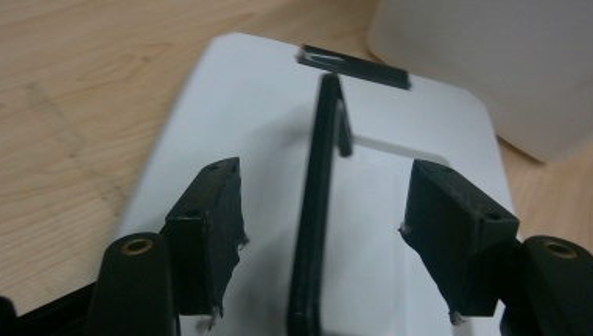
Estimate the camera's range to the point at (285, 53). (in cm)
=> Estimated at 20.3 cm.
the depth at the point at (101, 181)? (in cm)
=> About 16.3 cm from the camera.
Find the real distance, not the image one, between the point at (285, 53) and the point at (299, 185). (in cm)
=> Straight line: 9.1 cm.
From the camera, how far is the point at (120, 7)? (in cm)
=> Roughly 23.6 cm.
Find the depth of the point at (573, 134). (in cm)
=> It's roughly 19.6 cm from the lens.
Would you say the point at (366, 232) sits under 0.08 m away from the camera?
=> no
